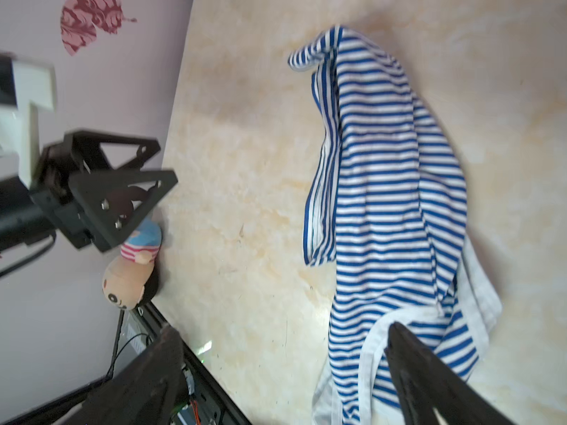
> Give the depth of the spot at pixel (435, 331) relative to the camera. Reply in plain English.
I'd say 22.9 cm.
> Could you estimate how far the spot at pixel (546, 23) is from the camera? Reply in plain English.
Around 19.3 cm.
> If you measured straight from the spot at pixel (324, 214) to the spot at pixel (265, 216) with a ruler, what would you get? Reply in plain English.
My estimate is 12.5 cm.
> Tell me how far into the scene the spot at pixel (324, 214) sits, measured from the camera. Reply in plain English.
About 26.6 cm.
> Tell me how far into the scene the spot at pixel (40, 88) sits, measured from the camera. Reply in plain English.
18.4 cm.
